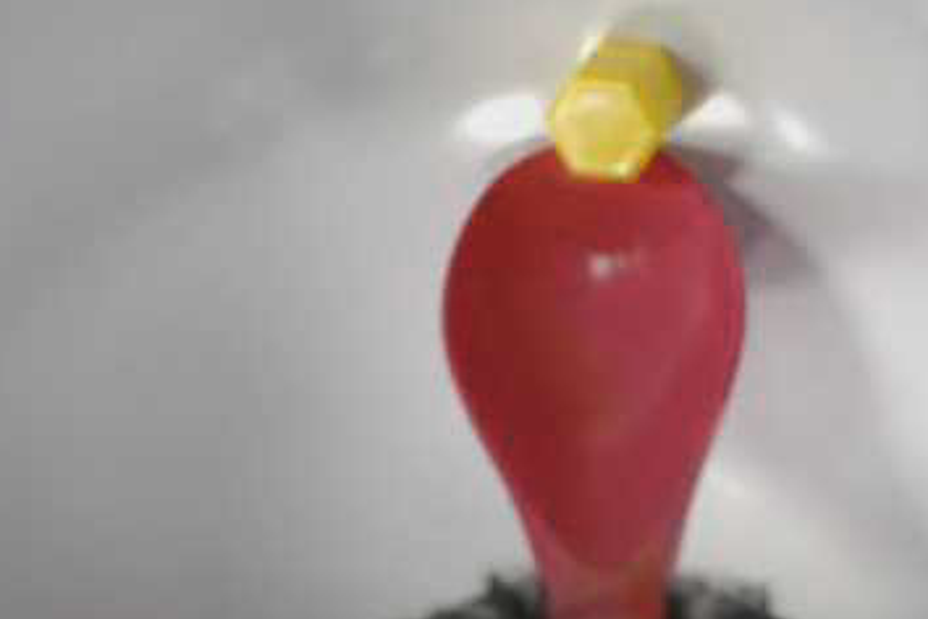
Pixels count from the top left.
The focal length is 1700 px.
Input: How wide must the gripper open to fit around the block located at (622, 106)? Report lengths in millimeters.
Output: About 13 millimeters, judging by the image.
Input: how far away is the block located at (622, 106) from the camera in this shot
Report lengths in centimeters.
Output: About 19.6 centimeters.
